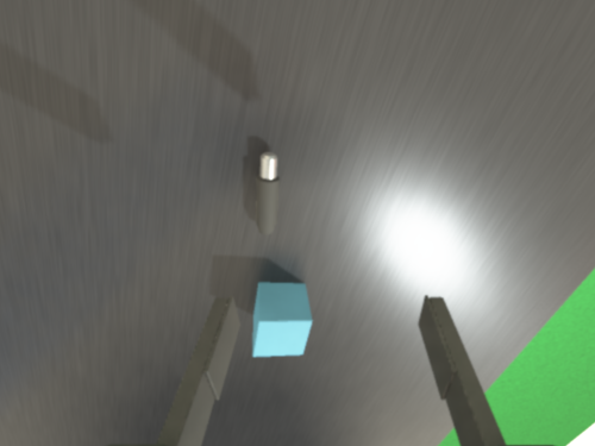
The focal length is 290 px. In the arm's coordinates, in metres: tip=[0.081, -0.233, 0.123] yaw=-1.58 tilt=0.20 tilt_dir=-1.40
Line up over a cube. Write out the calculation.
Cube: at (281, 319)
Spot straight below the gripper: (304, 215)
Offset right in the picture ≈ -0.021 m
Offset up in the picture ≈ -0.055 m
Picture right, in the arm's axes = (cos(yaw), sin(yaw)) = (cos(-1.58), sin(-1.58)) = (-0.009, -1.000)
Picture up, in the arm's axes = (-sin(yaw), cos(yaw)) = (1.000, -0.009)
Move = offset right × picture right + offset up × picture up = -0.021 × (-0.009, -1.000) + (-0.055) × (1.000, -0.009) = (-0.055, 0.021) m
Goal = tip + move = (0.081, -0.233) + (-0.055, 0.021) = (0.026, -0.212) m
Distance to move = √((-0.055)² + 0.021²) = 0.059 m
Lined up already (within 0.02 m)? 0.059 ≥ 0.02, so no
